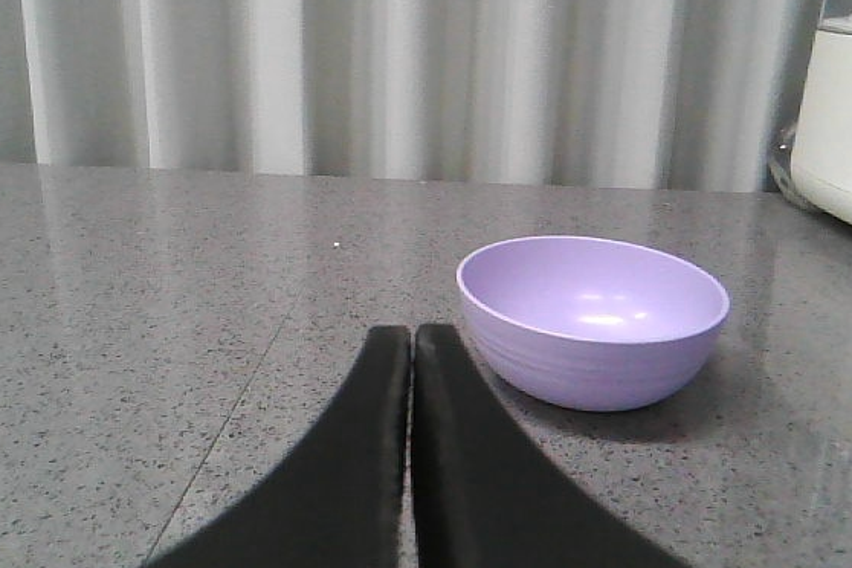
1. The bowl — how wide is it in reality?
11.6 centimetres or so.
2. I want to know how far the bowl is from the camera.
43.5 centimetres, roughly.
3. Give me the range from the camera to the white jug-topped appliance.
Estimated at 61.5 centimetres.
